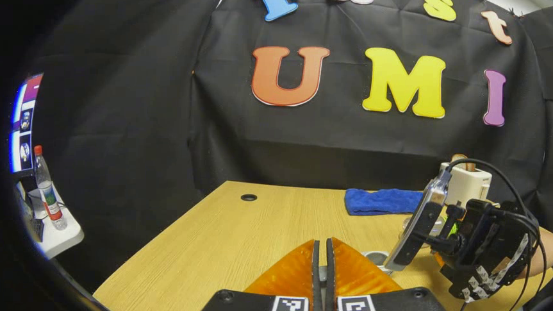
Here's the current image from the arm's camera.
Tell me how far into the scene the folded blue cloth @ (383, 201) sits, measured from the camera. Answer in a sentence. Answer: The camera is 0.56 m from the folded blue cloth @ (383, 201).
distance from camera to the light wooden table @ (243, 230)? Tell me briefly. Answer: 0.45 m, roughly.
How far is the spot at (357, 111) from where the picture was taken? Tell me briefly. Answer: Approximately 0.70 m.
